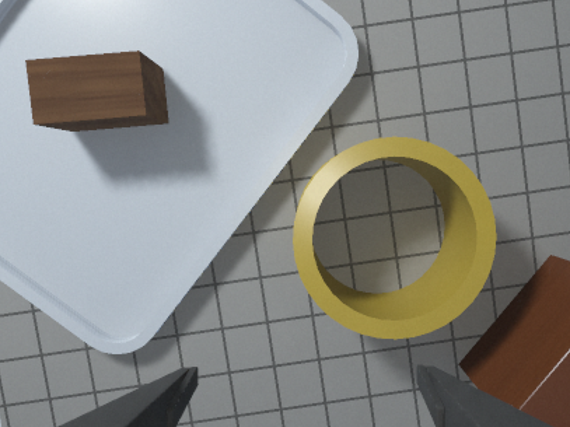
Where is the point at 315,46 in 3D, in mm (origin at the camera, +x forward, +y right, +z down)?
(243, 17, -91)

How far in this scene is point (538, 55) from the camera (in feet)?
0.79

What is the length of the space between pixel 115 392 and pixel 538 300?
0.789 ft

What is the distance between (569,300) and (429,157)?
0.10m

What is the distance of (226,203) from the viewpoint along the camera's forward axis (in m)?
0.25

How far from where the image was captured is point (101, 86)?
0.21 metres

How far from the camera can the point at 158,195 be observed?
0.832 ft

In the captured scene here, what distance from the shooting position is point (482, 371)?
0.767ft

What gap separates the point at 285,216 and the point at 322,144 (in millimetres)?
45

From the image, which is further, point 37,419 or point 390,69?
point 37,419

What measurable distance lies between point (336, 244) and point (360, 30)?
11.9 centimetres

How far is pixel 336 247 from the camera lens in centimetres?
25.5

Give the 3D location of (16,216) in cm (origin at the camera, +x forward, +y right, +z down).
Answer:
(25.8, -14.8, 0.1)

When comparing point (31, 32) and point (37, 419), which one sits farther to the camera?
point (37, 419)

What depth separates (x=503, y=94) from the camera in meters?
0.24

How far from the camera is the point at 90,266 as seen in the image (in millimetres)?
259

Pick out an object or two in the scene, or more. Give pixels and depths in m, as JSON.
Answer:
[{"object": "tray", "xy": [135, 188], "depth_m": 0.254}]
